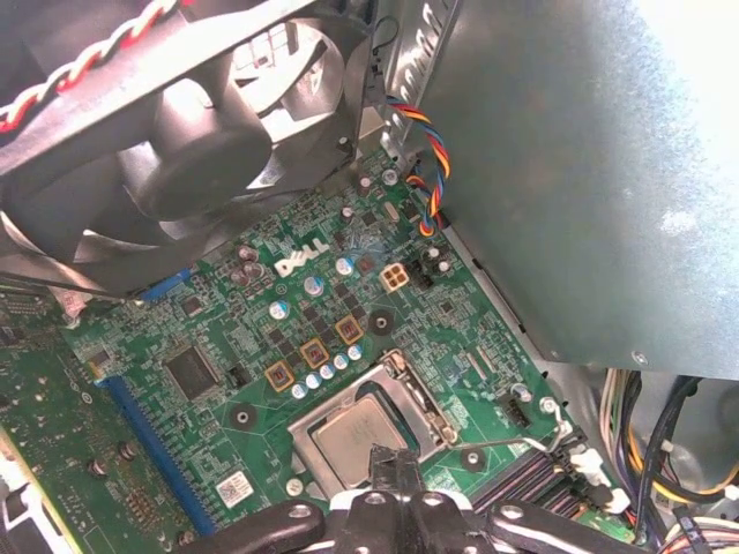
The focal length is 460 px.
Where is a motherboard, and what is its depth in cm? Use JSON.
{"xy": [211, 398], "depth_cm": 20.4}
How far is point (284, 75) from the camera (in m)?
0.114
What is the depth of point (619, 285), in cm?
14.2
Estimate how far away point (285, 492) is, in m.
0.202
